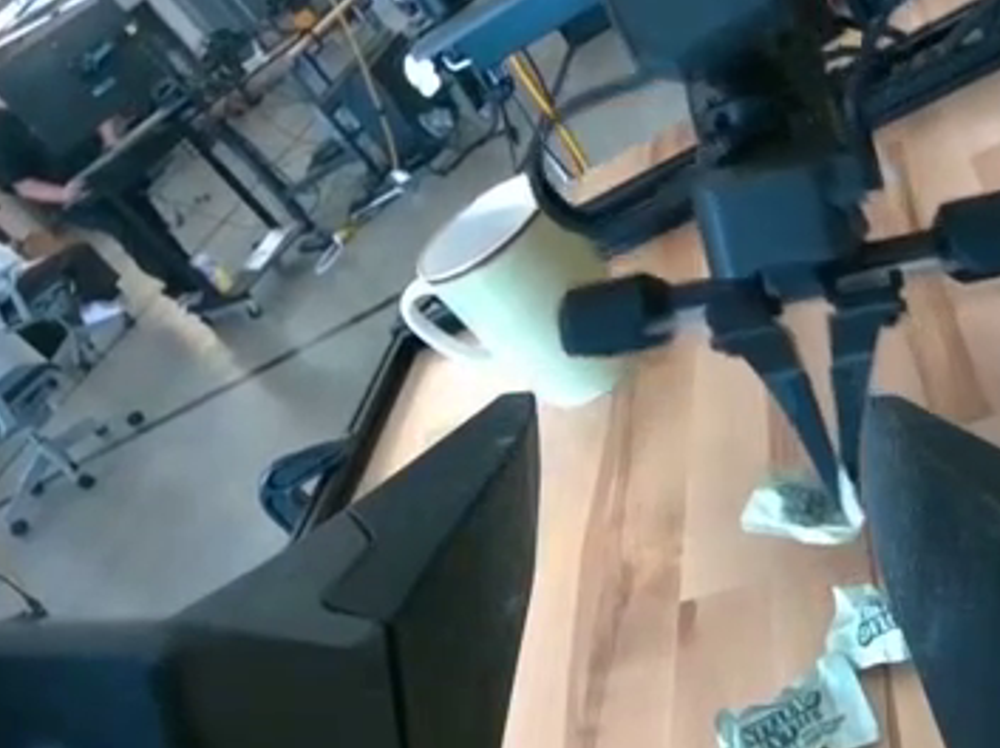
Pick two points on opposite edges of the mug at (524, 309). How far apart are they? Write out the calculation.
True size ≈ 13.6 cm
Edges: (441, 229), (608, 390)
Apparent size = √((608 - 441)² + (390 - 229)²) = 232 px
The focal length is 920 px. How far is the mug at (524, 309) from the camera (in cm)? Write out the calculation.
Depth = focal length · true size / apparent size = 920 · 13.6 / 232 = 53.9 cm
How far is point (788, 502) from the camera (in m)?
0.39
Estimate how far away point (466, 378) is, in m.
0.65
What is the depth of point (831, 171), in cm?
28.7
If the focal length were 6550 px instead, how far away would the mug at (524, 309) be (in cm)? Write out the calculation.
Depth = focal length · true size / apparent size = 6550 · 13.6 / 232 = 384.0 cm
